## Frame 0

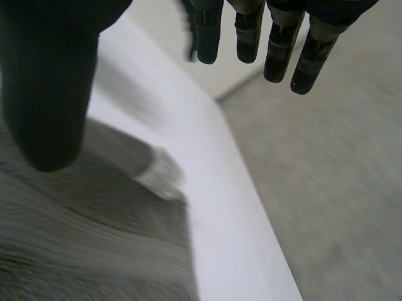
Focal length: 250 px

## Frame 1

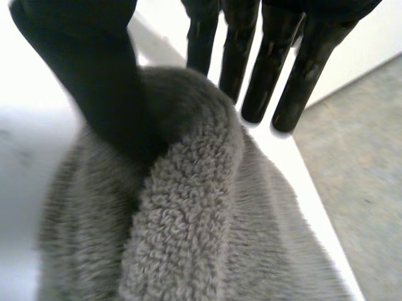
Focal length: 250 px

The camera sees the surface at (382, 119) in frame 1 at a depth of six hundred sixty-five millimetres.
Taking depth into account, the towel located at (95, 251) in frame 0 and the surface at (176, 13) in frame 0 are six hundred two millimetres apart.
